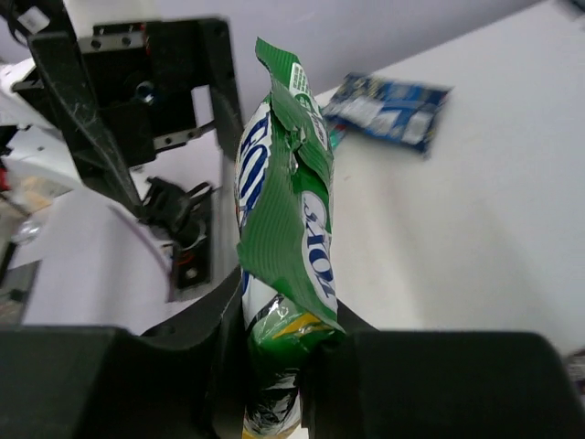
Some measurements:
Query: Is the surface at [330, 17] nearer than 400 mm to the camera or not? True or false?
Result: false
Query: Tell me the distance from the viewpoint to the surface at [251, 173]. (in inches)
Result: 3.8 in
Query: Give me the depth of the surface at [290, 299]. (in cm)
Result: 7.8 cm
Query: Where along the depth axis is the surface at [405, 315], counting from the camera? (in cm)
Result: 47.1 cm
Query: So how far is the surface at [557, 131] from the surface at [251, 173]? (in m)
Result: 0.601 m
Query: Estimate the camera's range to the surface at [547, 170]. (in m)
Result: 0.499 m
